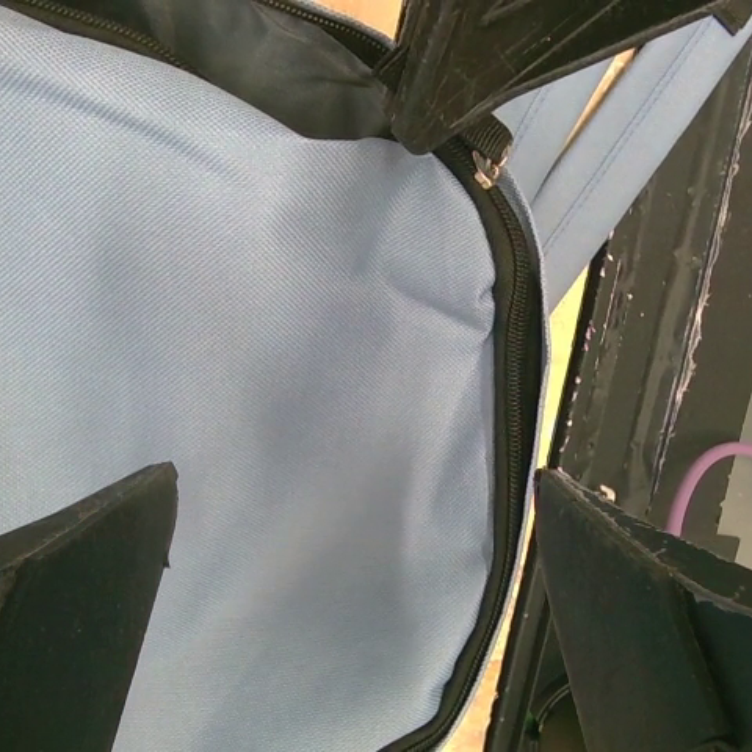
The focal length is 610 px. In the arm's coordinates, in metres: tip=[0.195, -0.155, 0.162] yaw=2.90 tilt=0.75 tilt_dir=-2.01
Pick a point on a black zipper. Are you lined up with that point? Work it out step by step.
Black zipper: at (520, 359)
Where the gripper would land, going straight down: (327, 434)
Gap right in the picture ≈ 0.062 m
Gap up in the picture ≈ 0.026 m
Picture right, in the arm's axes = (cos(yaw), sin(yaw)) = (cos(2.90), sin(2.90)) = (-0.971, 0.239)
Picture up, in the arm's axes = (-sin(yaw), cos(yaw)) = (-0.239, -0.971)
Move = gap right × picture right + gap up × picture up = 0.062 × (-0.971, 0.239) + 0.026 × (-0.239, -0.971) = (-0.066, -0.010) m
Target = tip + move = (0.195, -0.155) + (-0.066, -0.010) = (0.129, -0.165) m
Distance to move = √((-0.066)² + (-0.010)²) = 0.067 m
Lined up (within 0.02 m)? 0.067 ≥ 0.02, so no
